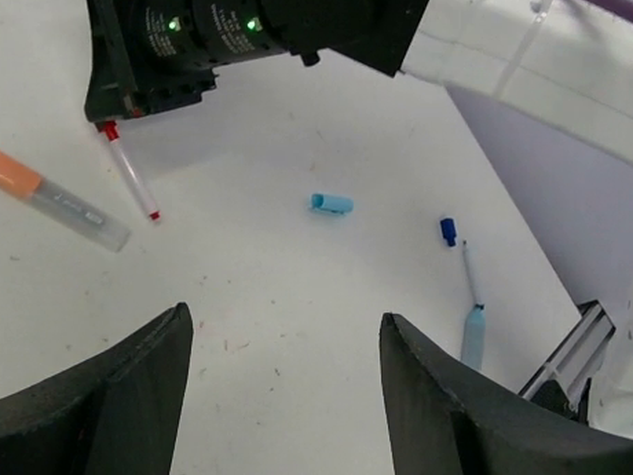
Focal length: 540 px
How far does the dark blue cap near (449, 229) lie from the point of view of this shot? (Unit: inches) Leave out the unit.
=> 25.6
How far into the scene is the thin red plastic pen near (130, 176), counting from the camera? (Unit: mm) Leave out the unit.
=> 457
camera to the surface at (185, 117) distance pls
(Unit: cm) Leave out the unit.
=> 51.3
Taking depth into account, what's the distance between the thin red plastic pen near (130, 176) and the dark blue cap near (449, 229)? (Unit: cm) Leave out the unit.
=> 37.5
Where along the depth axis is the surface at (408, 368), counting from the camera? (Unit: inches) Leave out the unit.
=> 4.4
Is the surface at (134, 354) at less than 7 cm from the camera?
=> nope
